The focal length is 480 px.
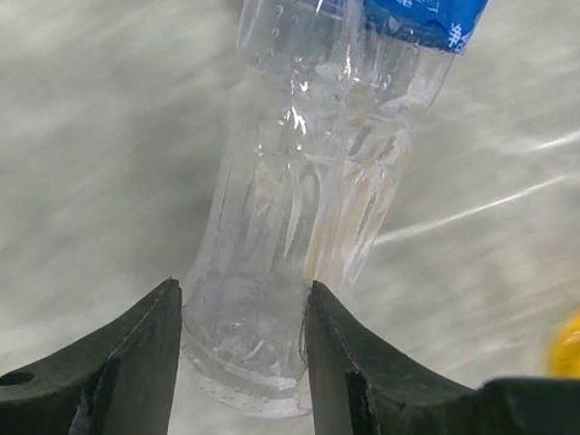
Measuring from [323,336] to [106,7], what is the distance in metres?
0.107

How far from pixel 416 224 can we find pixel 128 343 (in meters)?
0.148

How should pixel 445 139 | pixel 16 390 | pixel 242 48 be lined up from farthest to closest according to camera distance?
1. pixel 445 139
2. pixel 242 48
3. pixel 16 390

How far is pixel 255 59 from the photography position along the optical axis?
155 mm

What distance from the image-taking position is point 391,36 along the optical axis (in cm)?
14.2

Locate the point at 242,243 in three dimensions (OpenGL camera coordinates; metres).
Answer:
(-0.018, -0.010, -0.178)

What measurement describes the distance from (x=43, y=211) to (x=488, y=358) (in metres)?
0.243

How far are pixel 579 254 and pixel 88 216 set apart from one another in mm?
247

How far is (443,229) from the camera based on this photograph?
0.219 meters

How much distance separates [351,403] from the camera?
0.080m

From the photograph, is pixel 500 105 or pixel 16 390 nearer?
pixel 16 390

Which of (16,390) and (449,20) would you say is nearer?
(16,390)

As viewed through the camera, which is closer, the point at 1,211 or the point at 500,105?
the point at 1,211

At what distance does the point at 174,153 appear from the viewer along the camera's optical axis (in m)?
0.158

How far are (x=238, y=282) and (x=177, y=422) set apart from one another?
0.262 ft

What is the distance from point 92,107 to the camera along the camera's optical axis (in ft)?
0.469

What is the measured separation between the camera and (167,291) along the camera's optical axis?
0.133 metres

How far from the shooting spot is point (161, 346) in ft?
0.400

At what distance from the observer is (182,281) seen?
7.07 inches

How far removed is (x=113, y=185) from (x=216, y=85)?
1.84 inches

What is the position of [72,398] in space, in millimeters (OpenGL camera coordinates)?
(-32, -26, -67)

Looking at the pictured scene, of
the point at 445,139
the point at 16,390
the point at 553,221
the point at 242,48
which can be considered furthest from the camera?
the point at 553,221

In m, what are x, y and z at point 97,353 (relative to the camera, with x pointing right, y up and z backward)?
(-0.036, -0.025, -0.087)
